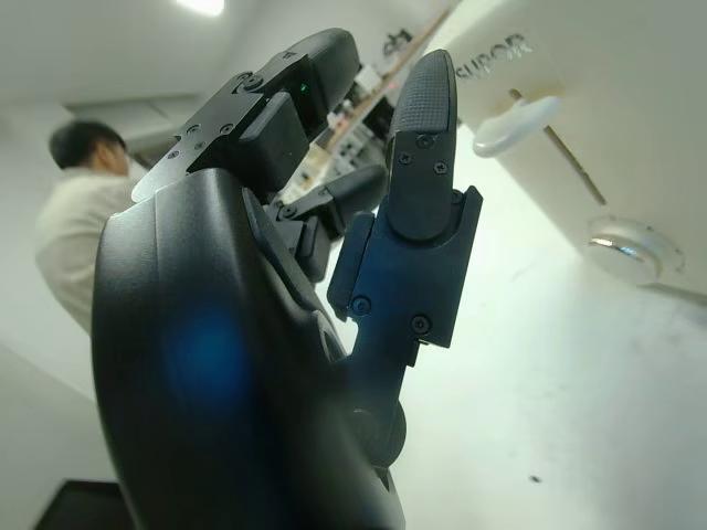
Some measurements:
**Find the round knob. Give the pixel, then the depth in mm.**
(631,245), 144 millimetres

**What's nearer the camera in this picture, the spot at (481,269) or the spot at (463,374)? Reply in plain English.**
The spot at (463,374) is closer to the camera.

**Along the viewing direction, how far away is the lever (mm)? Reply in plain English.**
Maybe 121 millimetres.

